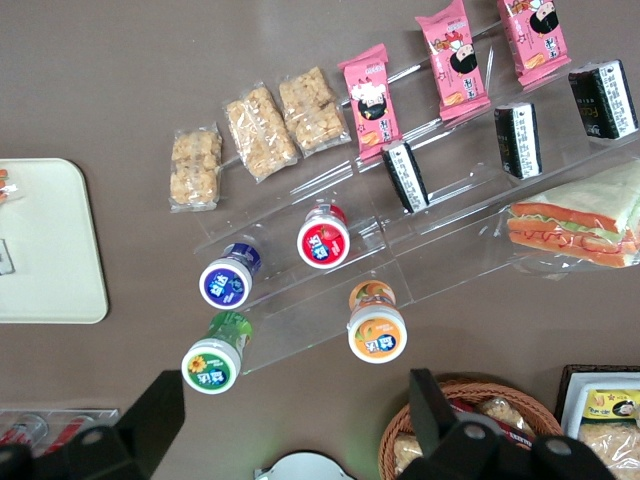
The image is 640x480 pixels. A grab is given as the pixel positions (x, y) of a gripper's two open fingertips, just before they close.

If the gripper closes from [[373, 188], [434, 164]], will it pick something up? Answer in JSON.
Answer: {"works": true}

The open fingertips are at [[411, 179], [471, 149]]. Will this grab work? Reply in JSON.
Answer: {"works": false, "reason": "finger_hits_object"}

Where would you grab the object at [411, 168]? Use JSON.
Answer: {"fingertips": [[382, 185], [425, 167]]}

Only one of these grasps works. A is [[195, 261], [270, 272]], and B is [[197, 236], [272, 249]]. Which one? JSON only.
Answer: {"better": "A", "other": "slips"}

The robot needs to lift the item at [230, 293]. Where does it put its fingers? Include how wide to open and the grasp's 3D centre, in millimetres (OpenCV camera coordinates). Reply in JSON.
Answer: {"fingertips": [[205, 257], [258, 295]], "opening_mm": 76, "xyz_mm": [-107, 42, 449]}

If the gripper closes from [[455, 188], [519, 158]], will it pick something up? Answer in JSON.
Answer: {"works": false, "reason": "finger_hits_object"}

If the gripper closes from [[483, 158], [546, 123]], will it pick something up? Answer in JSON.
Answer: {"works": true}

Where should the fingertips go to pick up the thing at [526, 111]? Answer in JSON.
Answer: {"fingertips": [[482, 136], [548, 156]]}

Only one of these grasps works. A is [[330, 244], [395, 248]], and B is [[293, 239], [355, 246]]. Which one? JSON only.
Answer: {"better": "B", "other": "finger_hits_object"}

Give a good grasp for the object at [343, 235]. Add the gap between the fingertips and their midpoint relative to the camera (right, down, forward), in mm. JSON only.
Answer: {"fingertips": [[292, 230], [358, 242]], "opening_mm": 75, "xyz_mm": [1, -4, 430]}

